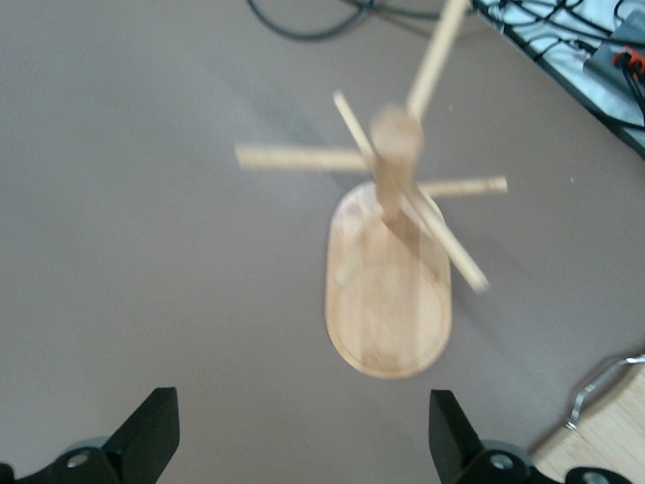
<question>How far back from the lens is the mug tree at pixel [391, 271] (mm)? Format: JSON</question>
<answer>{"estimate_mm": 479}</answer>
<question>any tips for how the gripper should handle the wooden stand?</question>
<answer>grip it gently by the central post and steer clear of bumping the pegs so it doesn't tip over.</answer>
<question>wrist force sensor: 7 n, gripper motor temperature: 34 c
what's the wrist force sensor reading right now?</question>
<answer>the wrist force sensor is reading 7 n.</answer>
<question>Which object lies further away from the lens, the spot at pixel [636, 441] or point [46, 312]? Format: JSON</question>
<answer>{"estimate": "point [46, 312]"}</answer>
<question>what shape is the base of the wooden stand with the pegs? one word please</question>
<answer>oval</answer>
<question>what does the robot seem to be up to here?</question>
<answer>it seems to be moving its open gripper around above a wooden stand with pegs, maybe to pick it up or hang something on it.</answer>
